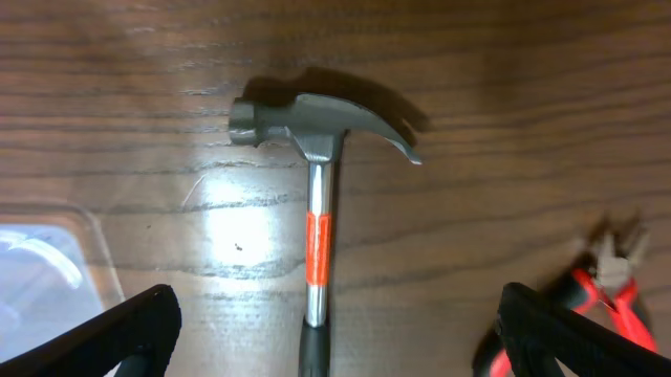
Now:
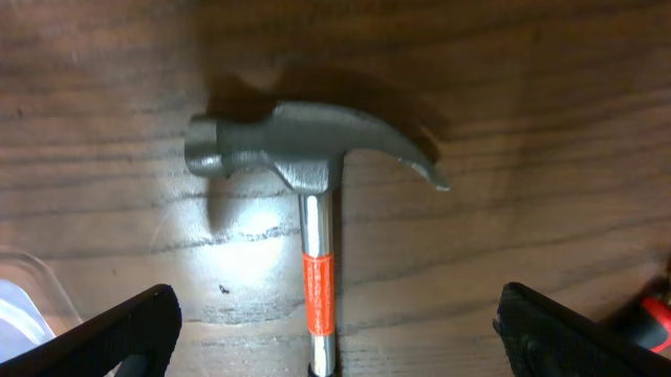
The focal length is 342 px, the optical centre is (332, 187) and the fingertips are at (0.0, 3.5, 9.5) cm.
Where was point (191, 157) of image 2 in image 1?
[232, 128]
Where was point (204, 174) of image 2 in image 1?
[240, 143]
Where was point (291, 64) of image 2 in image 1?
[309, 66]
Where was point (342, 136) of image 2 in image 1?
[344, 119]
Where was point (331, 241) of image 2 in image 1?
[330, 204]
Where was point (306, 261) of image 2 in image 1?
[310, 218]
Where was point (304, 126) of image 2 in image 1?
[317, 110]
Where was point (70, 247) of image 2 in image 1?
[116, 203]
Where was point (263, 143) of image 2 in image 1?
[287, 121]
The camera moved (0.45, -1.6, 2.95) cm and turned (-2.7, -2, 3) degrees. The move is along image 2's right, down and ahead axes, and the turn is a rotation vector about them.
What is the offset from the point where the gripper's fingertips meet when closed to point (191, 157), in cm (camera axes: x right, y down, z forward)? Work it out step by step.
Match in image 1: (232, 128)
Lens distortion: small
Corrected for the turn = (232, 128) rotated by (2.7, 2, -3) degrees = (241, 117)
Disparity in x = 241 - 191 = 50 px
Pixels from centre = 241 - 332 = -91 px
Depth = (focal length * move right - pixels from centre * move ahead) / disparity = (342 * 0.45 - (-91) * 2.95) / 50 = (153.9 - (-268.45)) / 50 = 422.35 / 50 = 8.4 cm
Right of the camera = (x - centre x) * depth / focal length = (191 - 332) * 8.4 / 342 = -3.5 cm
Down from the camera = (y - centre y) * depth / focal length = (157 - 187) * 8.4 / 342 = -0.7 cm
From the fingertips = (right, down, depth) - fingertips = (-3.5, -0.7, 8.4) - (0.0, 3.5, 9.5) = (-3.5, -4.2, -1.1) cm
Between the fingers? no
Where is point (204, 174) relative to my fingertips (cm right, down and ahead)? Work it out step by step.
Match in image 1: (240, 143)
Lens distortion: small
Corrected for the turn = (240, 143) rotated by (2.7, 2, -3) degrees = (250, 132)
Disparity in x = 250 - 204 = 46 px
Pixels from centre = 250 - 332 = -82 px
Depth = (focal length * move right - pixels from centre * move ahead) / disparity = (342 * 0.45 - (-82) * 2.95) / 46 = (153.9 - (-241.9)) / 46 = 395.8 / 46 = 8.6 cm
Right of the camera = (x - centre x) * depth / focal length = (204 - 332) * 8.6 / 342 = -3.2 cm
Down from the camera = (y - centre y) * depth / focal length = (174 - 187) * 8.6 / 342 = -0.3 cm
From the fingertips = (right, down, depth) - fingertips = (-3.2, -0.3, 8.6) - (0.0, 3.5, 9.5) = (-3.2, -3.8, -0.9) cm
Between the fingers? no
